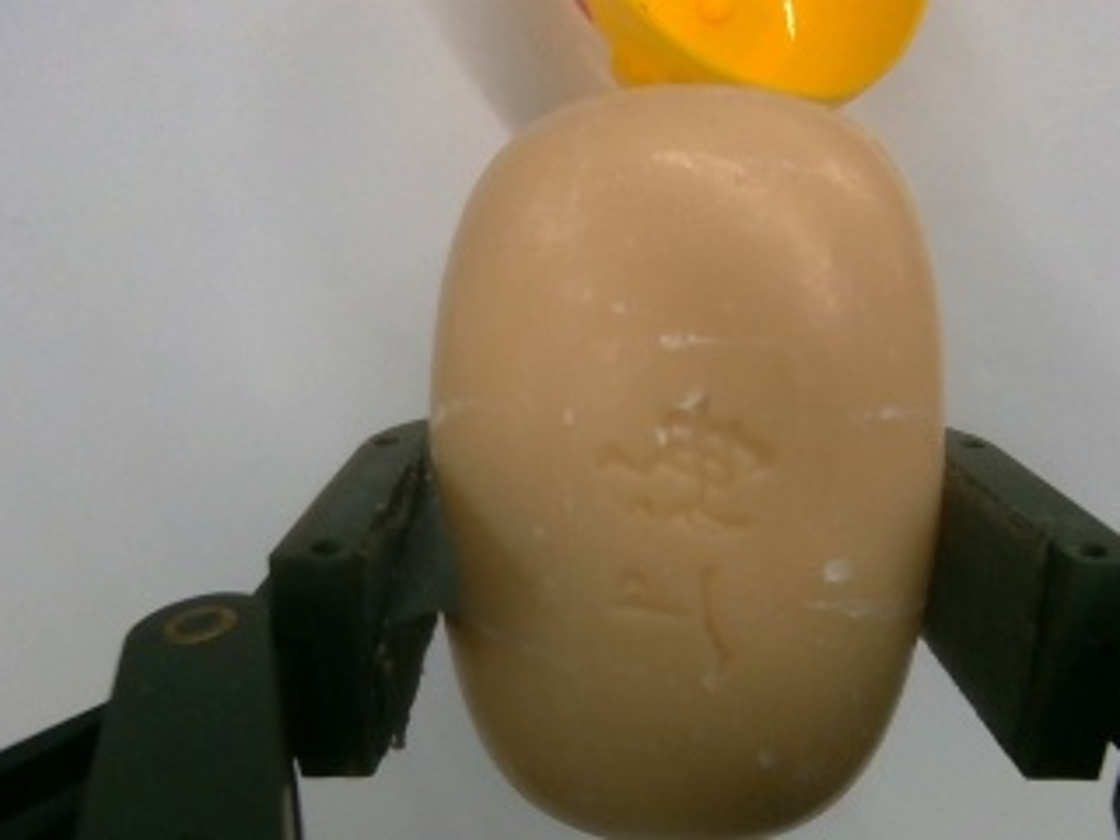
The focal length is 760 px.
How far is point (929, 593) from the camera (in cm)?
8.9
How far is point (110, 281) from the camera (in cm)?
17.6
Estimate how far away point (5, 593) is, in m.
0.165
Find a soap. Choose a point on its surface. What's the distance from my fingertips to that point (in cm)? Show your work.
Where the fingertips would meet: pixel (657, 463), depth: about 11.2 cm
Soap: pixel (691, 463), depth: about 7.6 cm
Forward = object depth - fingertip depth = 7.6 - 11.2 = -3.6 cm
Right of the fingertips: about 0.1 cm
Down from the fingertips: about -0.2 cm
Distance = sqrt(forward^2 + right^2 + down^2) = sqrt((-3.6)^2 + 0.1^2 + (-0.2)^2) = 3.6 cm
